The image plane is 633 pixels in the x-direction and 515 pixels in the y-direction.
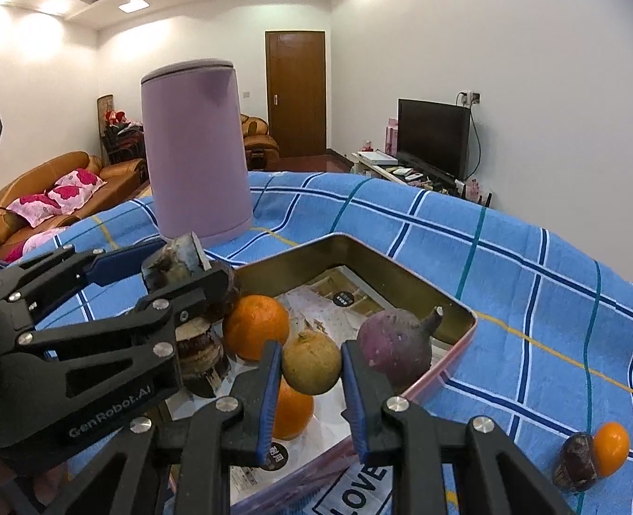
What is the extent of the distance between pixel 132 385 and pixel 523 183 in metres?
1.60

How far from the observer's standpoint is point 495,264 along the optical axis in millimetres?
250

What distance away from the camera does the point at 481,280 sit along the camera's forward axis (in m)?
0.25

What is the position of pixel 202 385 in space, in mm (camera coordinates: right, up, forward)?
(-73, -81, 161)

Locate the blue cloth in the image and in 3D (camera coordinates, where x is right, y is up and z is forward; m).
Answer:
(540, 280), at (0.224, -0.019, 0.223)

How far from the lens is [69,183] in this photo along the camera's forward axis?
1851mm

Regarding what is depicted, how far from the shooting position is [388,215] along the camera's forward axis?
1.042 ft

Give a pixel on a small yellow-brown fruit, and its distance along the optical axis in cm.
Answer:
(311, 361), 10.2 cm

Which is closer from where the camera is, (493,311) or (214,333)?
(214,333)

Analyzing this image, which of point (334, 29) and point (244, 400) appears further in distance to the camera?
point (334, 29)

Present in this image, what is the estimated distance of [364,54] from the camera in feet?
8.46

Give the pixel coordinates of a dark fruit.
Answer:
(575, 461)

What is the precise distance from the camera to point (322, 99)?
3930 millimetres

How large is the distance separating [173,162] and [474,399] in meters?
0.37

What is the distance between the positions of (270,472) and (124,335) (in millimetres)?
107

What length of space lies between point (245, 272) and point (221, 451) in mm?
162

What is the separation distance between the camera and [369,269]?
25.1cm

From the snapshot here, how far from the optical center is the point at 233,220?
35.4 cm

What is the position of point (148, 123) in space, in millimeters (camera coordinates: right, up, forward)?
(-199, 165, 276)

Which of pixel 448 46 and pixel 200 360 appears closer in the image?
pixel 200 360
